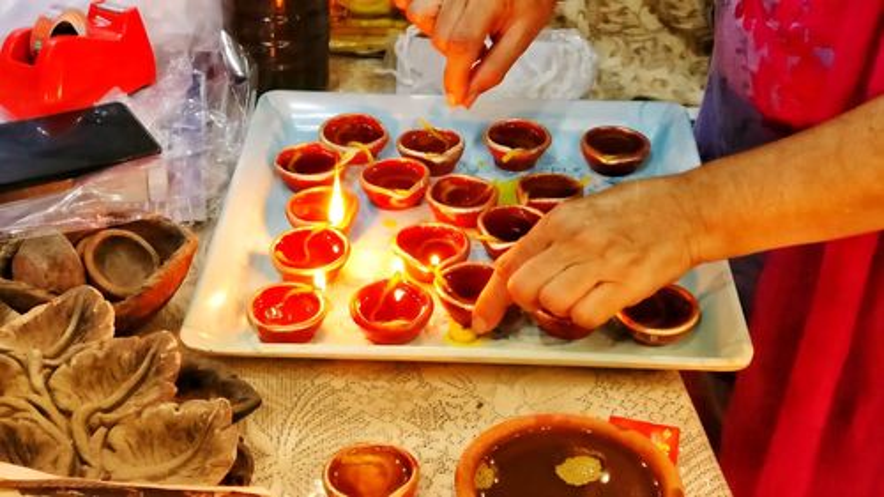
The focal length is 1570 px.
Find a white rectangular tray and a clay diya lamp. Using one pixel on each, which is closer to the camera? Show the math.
White rectangular tray: pixel (382, 225), depth ≈ 124.7 cm
Clay diya lamp: pixel (391, 310), depth ≈ 112.7 cm
Comparison: 112.7 < 124.7
Closer to the camera: clay diya lamp
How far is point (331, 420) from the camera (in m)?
1.032
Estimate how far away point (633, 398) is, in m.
1.058
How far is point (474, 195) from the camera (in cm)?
126.9
